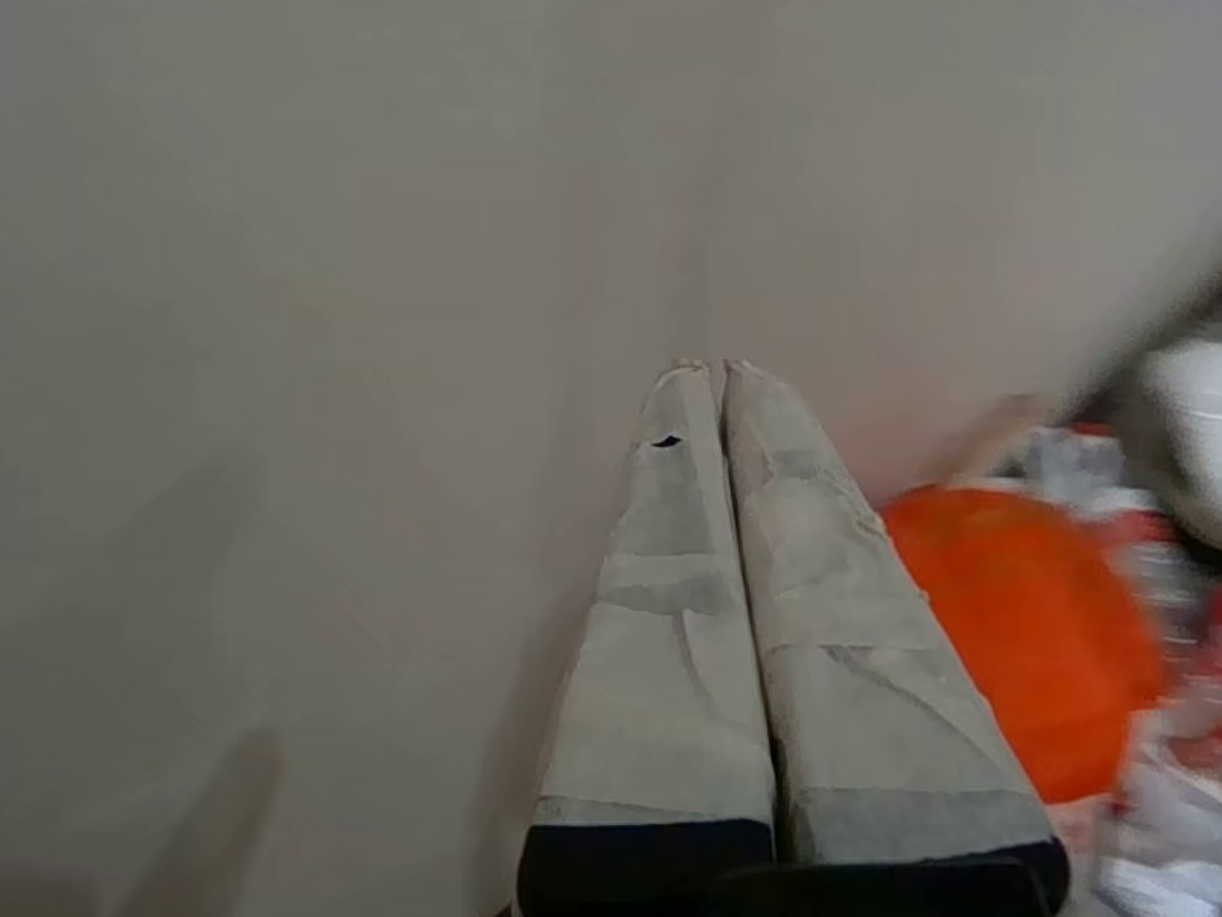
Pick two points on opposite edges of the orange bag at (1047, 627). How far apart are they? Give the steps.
True size ≈ 17.2 cm
Endpoints: (967, 488), (1124, 759)
Apparent size = √((1124 − 967)² + (759 − 488)²) = 313 px
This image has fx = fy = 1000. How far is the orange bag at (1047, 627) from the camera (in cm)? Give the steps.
Depth = focal length × true size ÷ apparent size = 1000 × 17.2 ÷ 313 = 55.0 cm
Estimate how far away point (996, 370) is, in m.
0.718
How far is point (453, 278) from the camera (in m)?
0.305
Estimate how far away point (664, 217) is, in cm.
35.4
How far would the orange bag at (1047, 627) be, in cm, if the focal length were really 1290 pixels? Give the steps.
Depth = focal length × true size ÷ apparent size = 1290 × 17.2 ÷ 313 = 70.9 cm
